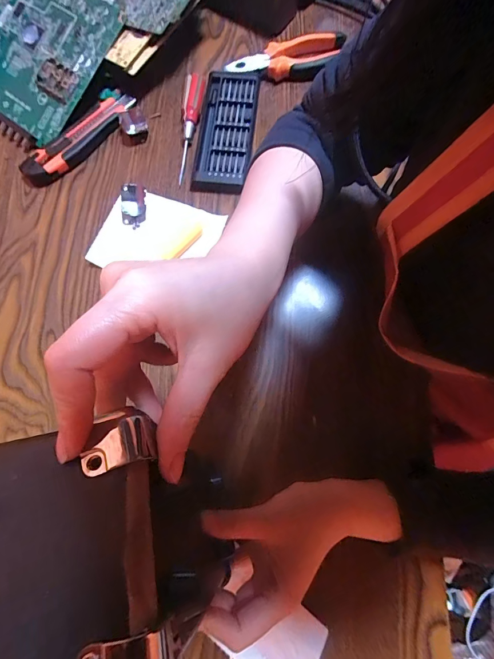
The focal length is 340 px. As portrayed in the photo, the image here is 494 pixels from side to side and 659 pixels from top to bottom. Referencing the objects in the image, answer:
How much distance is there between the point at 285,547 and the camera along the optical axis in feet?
0.73

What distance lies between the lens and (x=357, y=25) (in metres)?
0.45

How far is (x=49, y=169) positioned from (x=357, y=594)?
21.35 inches

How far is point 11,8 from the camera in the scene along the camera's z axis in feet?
1.45

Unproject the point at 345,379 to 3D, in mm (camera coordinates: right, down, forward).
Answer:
(98, 50, 339)

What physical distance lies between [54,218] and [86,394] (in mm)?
362

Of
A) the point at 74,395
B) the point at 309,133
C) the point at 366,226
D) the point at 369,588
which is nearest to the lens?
the point at 74,395

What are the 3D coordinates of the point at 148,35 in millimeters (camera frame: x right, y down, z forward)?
(-115, -344, 398)

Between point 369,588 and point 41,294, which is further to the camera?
point 41,294

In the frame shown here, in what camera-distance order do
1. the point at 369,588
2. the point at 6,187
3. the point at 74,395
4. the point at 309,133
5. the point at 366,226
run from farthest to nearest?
the point at 6,187, the point at 366,226, the point at 369,588, the point at 309,133, the point at 74,395

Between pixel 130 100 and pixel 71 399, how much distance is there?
449mm

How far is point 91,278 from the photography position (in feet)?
1.25

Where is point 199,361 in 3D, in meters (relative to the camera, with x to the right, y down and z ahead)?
(-0.022, 0.014, 0.154)

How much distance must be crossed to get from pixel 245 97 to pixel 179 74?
10.5cm

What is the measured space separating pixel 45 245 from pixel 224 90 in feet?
0.94

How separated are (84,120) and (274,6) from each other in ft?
0.94

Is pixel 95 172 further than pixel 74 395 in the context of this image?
Yes

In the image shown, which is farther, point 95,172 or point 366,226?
point 95,172

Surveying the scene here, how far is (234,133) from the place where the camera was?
0.41 meters

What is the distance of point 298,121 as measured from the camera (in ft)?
0.88

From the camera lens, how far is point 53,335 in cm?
36.5

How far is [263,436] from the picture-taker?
1.081ft

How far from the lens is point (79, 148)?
1.357 ft
